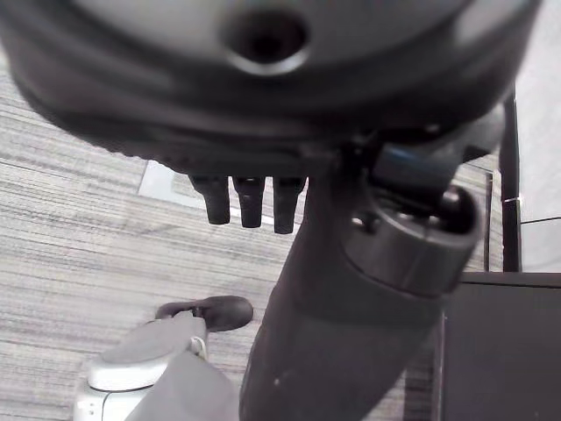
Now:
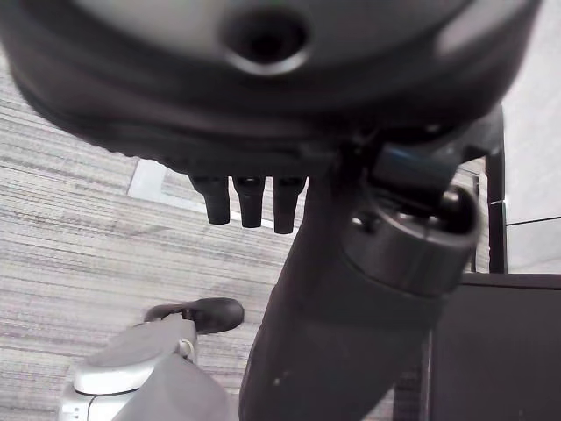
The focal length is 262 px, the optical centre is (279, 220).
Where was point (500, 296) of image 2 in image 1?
[513, 296]
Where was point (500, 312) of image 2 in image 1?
[513, 312]
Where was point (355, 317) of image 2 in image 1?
[364, 316]
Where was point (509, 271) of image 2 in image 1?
[524, 270]
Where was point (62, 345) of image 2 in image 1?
[76, 341]
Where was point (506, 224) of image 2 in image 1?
[520, 223]
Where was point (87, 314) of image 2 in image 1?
[99, 311]
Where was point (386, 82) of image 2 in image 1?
on the gripper
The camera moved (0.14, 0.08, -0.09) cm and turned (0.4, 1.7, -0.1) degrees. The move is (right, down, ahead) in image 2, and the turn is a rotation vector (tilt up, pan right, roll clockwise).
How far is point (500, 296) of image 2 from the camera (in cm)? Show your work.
In image 1: (513, 296)
Lens distortion: small
Corrected for the turn = (513, 296) rotated by (-0.4, -1.7, 0.1) degrees = (500, 296)
Disparity in x = 500 - 500 = 0 px, too small to triangulate
Depth ≈ 51.1 cm
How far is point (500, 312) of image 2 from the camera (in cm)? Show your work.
In image 1: (513, 312)
Lens distortion: small
Corrected for the turn = (513, 312) rotated by (-0.4, -1.7, 0.1) degrees = (500, 312)
Disparity in x = 500 - 500 = 0 px, too small to triangulate
Depth ≈ 50.7 cm
